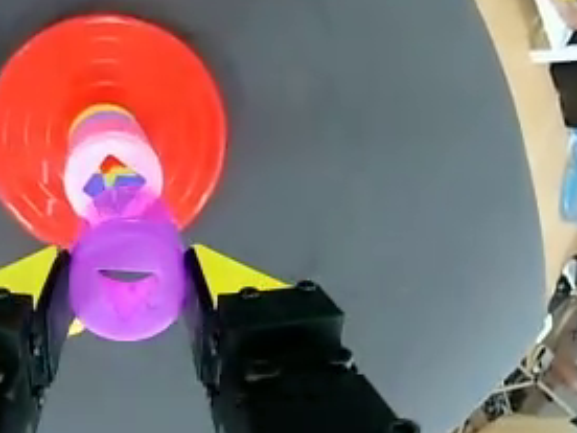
- Please tell me the depth of the spot at [322, 216] as seen from the camera.
1. 603 mm
2. 382 mm
- 2
- depth of the spot at [312, 262] relative to the spot at [113, 99], how much more
1. 34 mm
2. 130 mm
3. 67 mm
4. 254 mm
- 2
- Is the spot at [419, 300] set back farther from the camera than the spot at [417, 101]?
1. Yes
2. No
- 1
- For this image, determine the depth of the spot at [396, 411].
1. 522 mm
2. 1626 mm
3. 296 mm
4. 922 mm
- 1
- Could you work out the distance between the spot at [419, 300] and the spot at [396, 411]?
1. 165 mm
2. 26 mm
3. 48 mm
4. 89 mm
- 1
- Now find how far the spot at [322, 216] is from the spot at [417, 101].
1. 71 mm
2. 137 mm
3. 267 mm
- 2
- From this vantage point, how far off is the spot at [320, 352]?
1. 56 mm
2. 144 mm
3. 89 mm
4. 230 mm
- 3
- Measure the spot at [113, 99] to the spot at [320, 352], straight line.
1. 488 mm
2. 233 mm
- 2
